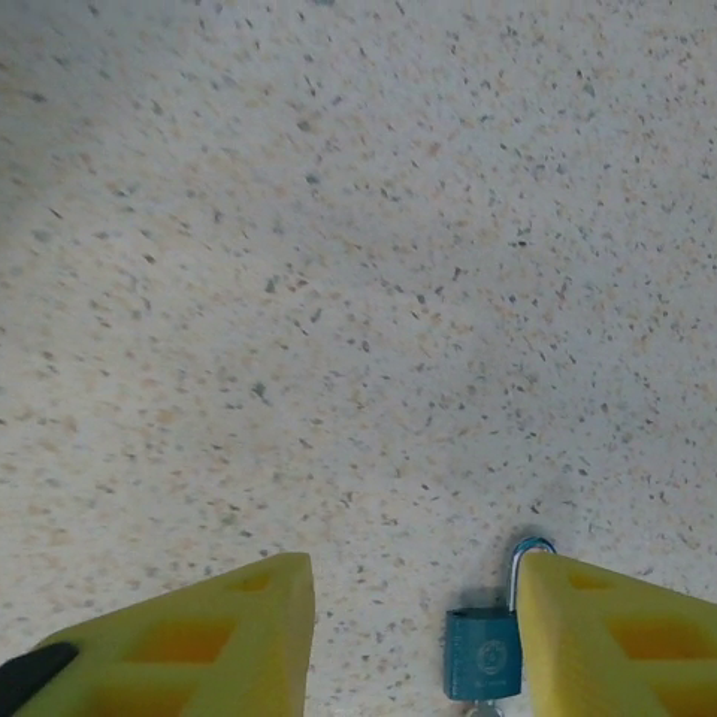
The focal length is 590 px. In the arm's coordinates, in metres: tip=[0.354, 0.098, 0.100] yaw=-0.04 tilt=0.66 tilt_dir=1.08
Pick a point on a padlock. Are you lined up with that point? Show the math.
Padlock: pixel (483, 641)
Where the gripper would land if it went straight down: (322, 516)
Error right in the image ≈ 0.048 m
Error up in the image ≈ -0.039 m
Image right, in the arm's axes = (cos(yaw), sin(yaw)) = (cos(-0.04), sin(-0.04)) = (0.999, -0.040)
Image up, in the arm's axes = (-sin(yaw), cos(yaw)) = (0.040, 0.999)
Move = error right × image right + error up × image up = 0.048 × (0.999, -0.040) + (-0.039) × (0.040, 0.999) = (0.046, -0.041) m
New position = tip + move = (0.354, 0.098) + (0.046, -0.041) = (0.400, 0.057) m
Distance to move = √(0.046² + (-0.041)²) = 0.062 m
Lined up (within 0.02 m)? 0.062 ≥ 0.02, so no
